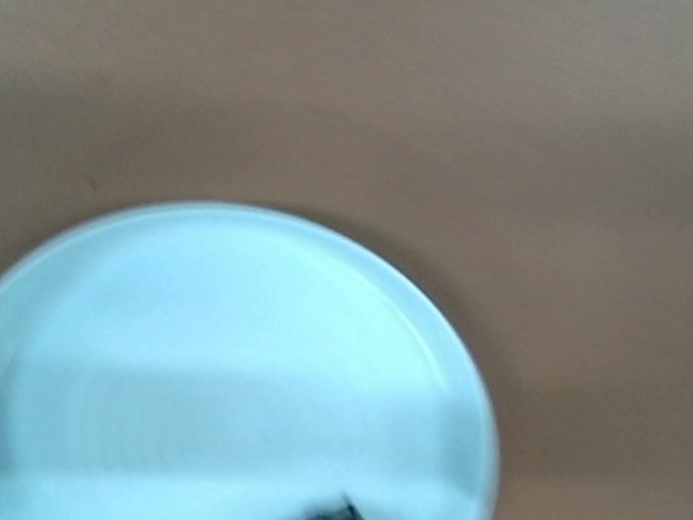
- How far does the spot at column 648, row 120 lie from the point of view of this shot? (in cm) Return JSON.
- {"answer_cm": 22.4}
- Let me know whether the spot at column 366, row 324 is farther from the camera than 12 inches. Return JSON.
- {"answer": false}
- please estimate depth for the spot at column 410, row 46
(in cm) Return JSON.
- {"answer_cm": 21.5}
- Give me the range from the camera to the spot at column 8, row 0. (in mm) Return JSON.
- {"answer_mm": 207}
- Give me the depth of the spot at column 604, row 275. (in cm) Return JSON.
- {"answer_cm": 23.7}
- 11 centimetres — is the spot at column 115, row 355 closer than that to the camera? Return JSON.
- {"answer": false}
